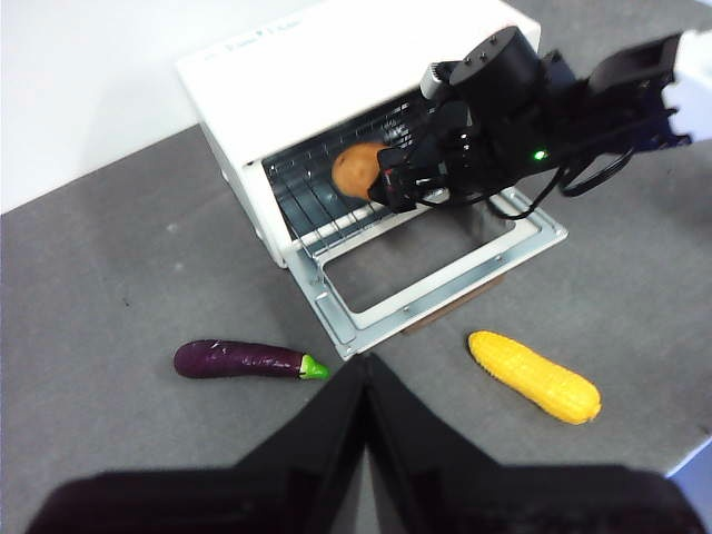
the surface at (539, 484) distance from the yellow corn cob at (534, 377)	464 mm
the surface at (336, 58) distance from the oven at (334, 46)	23 mm
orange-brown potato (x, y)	(358, 170)
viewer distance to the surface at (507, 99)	385 mm
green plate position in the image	green plate not visible
